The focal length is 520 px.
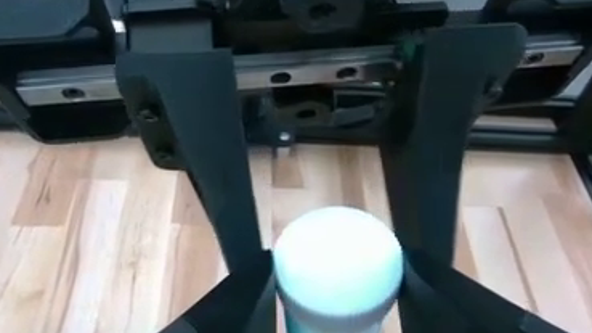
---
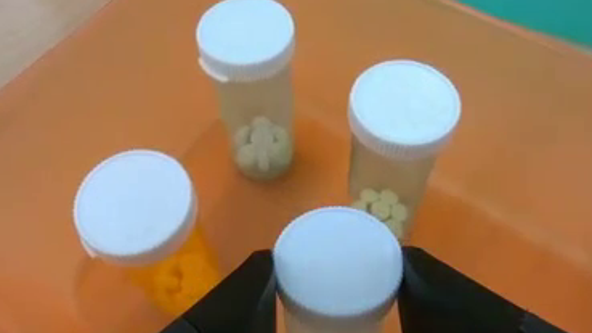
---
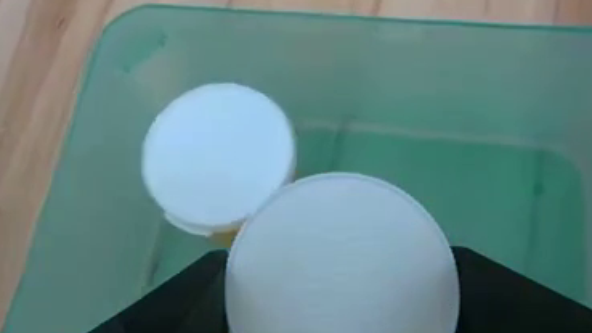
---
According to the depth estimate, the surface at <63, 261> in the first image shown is 41 cm from the camera.
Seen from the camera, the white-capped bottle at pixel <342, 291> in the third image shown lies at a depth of 9 cm.
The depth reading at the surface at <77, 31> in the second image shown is 14 cm.
